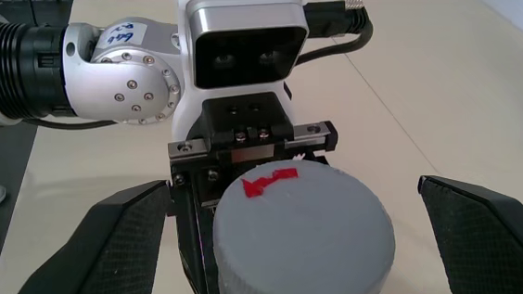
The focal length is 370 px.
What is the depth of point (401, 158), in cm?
38.7
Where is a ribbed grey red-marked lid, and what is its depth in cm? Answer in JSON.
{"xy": [303, 236], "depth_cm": 8.8}
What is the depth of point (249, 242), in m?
0.085
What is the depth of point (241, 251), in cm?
8.3
